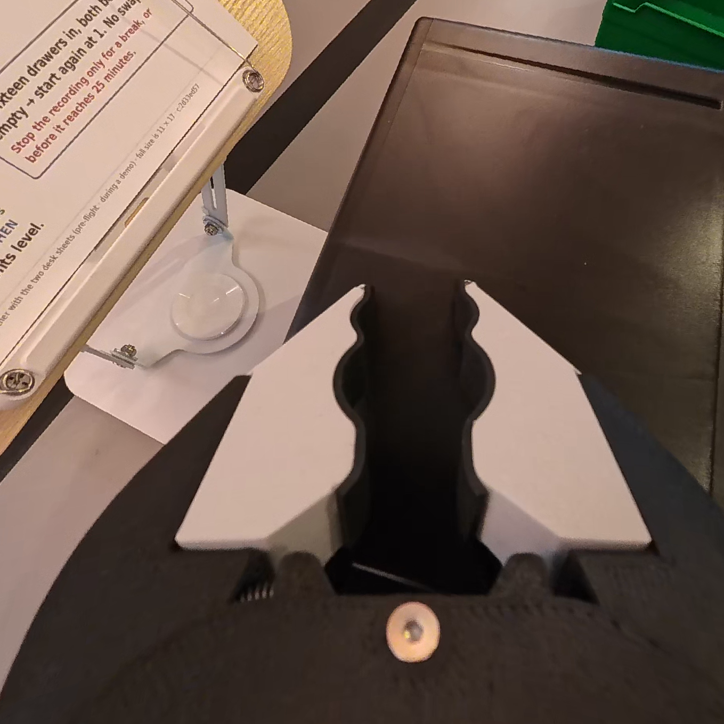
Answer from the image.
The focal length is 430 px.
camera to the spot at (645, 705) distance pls The spot at (645, 705) has a depth from the camera of 4.3 cm.
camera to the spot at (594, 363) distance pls The spot at (594, 363) has a depth from the camera of 13.8 cm.
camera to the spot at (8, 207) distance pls The spot at (8, 207) has a depth from the camera of 20.8 cm.
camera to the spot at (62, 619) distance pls The spot at (62, 619) has a depth from the camera of 6.2 cm.
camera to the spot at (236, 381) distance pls The spot at (236, 381) has a depth from the camera of 9.7 cm.
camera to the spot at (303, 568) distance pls The spot at (303, 568) has a depth from the camera of 6.2 cm.
